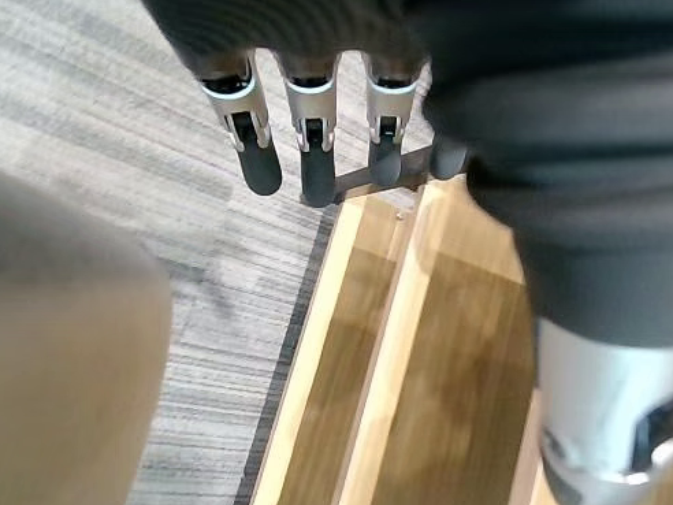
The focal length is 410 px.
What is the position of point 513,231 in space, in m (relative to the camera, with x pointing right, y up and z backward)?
(0.028, 0.003, -0.064)

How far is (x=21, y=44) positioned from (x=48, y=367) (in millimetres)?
498

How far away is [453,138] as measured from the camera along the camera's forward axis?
0.062m

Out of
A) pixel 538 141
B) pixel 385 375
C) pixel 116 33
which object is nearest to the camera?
pixel 538 141

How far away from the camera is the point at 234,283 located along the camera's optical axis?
1.888 ft

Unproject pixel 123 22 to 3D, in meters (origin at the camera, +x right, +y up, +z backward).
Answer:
(-0.258, 0.280, -0.510)

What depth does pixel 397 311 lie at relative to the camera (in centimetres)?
37.1

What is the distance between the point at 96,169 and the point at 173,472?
393mm

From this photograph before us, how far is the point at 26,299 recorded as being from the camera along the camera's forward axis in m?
0.137

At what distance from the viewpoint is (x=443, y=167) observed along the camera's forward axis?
0.493ft

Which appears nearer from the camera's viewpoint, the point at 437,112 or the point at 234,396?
the point at 437,112

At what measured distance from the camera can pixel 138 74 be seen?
0.519 m

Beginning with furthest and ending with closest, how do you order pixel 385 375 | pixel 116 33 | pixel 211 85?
pixel 116 33, pixel 385 375, pixel 211 85

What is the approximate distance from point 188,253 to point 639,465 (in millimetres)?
540

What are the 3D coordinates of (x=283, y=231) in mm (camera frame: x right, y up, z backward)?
(-77, 31, -607)

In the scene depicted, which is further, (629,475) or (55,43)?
(55,43)

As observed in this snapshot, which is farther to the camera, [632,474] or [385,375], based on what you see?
[385,375]

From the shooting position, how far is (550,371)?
0.069m

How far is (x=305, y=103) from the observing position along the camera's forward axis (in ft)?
0.463

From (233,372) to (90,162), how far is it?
0.320 m

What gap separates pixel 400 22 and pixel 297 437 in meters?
0.520

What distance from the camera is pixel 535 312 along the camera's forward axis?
6.8 cm

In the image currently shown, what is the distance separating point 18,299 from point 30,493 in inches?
2.25
